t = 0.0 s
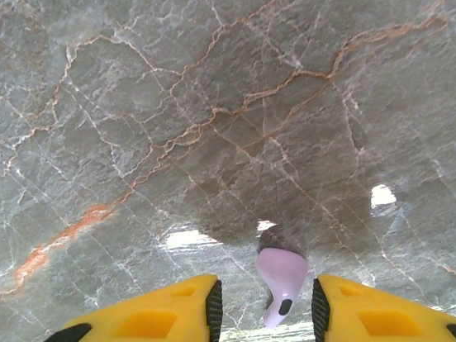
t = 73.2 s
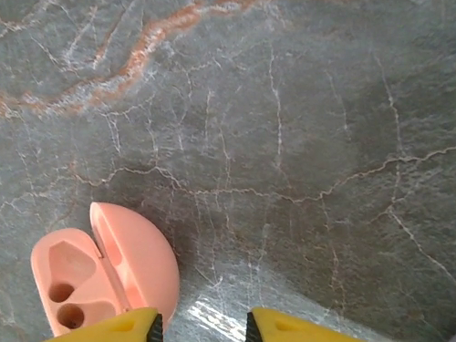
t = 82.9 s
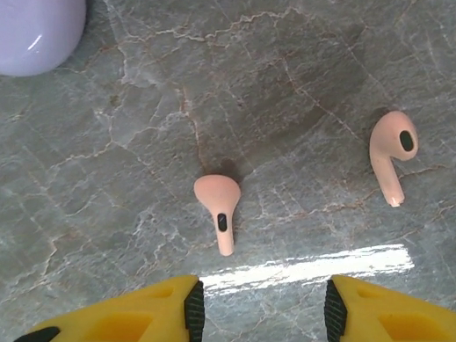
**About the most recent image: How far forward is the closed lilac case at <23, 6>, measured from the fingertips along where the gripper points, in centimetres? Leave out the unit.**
4.2

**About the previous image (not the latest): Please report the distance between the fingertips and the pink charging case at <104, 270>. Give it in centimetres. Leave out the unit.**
3.6

